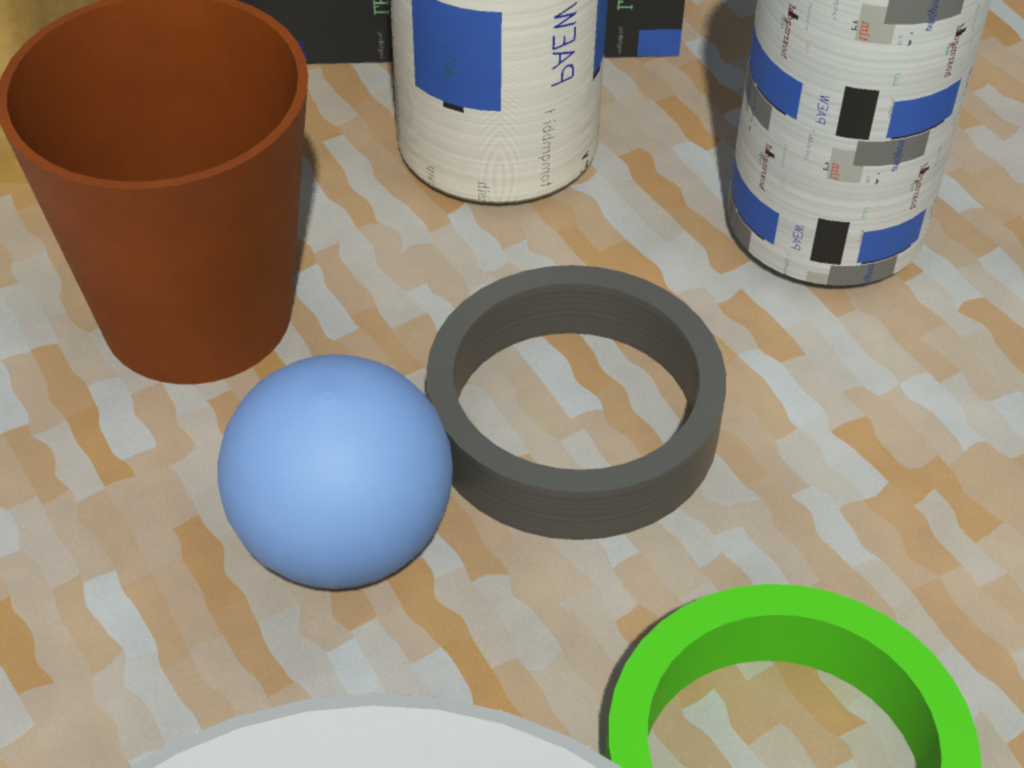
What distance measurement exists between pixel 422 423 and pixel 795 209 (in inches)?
6.30

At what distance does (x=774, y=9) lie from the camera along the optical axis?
20.08 inches

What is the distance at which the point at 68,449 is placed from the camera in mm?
528

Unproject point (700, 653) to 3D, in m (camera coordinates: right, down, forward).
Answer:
(0.052, 0.074, 0.465)

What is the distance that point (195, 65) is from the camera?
535mm

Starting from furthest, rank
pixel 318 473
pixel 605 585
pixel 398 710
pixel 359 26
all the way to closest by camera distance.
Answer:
1. pixel 359 26
2. pixel 605 585
3. pixel 318 473
4. pixel 398 710

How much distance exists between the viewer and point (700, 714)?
0.47m

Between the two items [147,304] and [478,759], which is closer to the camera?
[478,759]

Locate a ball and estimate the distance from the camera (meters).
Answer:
[335,471], 0.448 meters

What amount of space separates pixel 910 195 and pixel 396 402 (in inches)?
7.57

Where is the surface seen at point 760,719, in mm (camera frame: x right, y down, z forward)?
(69, 93, 468)

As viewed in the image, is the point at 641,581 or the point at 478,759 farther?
the point at 641,581

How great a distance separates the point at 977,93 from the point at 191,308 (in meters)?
0.32

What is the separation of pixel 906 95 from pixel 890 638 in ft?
0.54

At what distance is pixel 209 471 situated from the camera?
52.3 cm

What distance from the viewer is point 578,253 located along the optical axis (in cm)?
58.7

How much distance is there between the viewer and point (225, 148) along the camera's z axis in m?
0.55

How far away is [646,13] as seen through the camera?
2.103 feet
